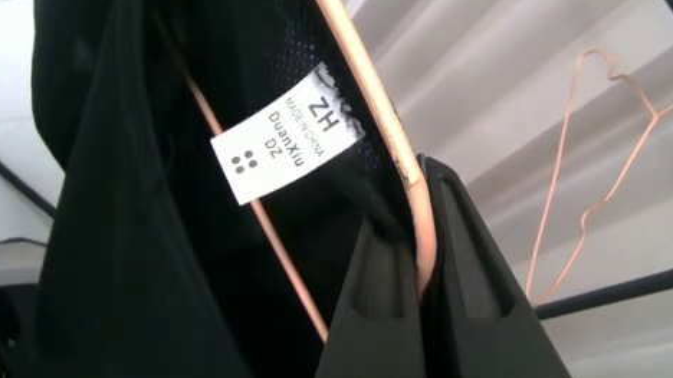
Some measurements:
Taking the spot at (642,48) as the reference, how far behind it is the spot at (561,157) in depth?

Estimated 19.9 cm.

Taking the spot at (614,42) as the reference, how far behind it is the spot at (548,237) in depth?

Estimated 23.4 cm.

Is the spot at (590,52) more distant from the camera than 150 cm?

no

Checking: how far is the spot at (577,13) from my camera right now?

Somewhere near 90.6 cm.

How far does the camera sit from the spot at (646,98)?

I'd say 82.8 cm.

